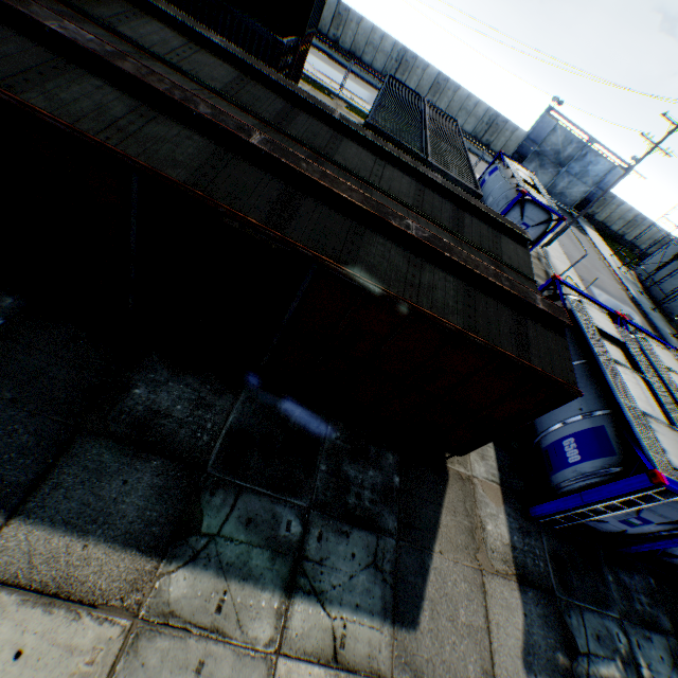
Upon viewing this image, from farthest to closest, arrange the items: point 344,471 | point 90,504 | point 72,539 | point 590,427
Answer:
point 590,427 > point 344,471 > point 90,504 > point 72,539

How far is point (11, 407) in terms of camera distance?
16.8 feet

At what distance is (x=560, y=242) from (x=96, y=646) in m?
34.6

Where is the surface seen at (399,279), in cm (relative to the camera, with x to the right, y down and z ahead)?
(96, -95, 536)

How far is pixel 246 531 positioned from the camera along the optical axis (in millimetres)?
5516

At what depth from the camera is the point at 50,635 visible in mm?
3992

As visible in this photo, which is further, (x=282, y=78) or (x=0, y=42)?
(x=282, y=78)

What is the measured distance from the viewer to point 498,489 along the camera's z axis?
848 centimetres

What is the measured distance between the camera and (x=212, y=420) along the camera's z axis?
635cm

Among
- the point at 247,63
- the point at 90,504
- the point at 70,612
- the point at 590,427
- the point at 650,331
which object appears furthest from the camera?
the point at 650,331

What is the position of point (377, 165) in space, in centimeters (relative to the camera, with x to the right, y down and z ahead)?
(90, -403, 789)

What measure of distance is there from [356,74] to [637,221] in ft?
117

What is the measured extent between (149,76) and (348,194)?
3375mm

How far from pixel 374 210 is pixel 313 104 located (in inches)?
154

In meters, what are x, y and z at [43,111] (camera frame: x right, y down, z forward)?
(-3.55, -2.74, 4.08)

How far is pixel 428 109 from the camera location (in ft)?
65.4

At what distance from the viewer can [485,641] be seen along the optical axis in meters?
6.16

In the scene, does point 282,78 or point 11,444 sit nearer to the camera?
point 11,444

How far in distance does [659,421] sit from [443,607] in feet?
21.7

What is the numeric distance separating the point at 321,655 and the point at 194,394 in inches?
182

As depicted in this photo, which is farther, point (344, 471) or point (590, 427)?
point (590, 427)

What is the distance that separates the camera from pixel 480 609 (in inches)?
254

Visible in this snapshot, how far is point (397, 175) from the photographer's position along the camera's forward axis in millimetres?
8070
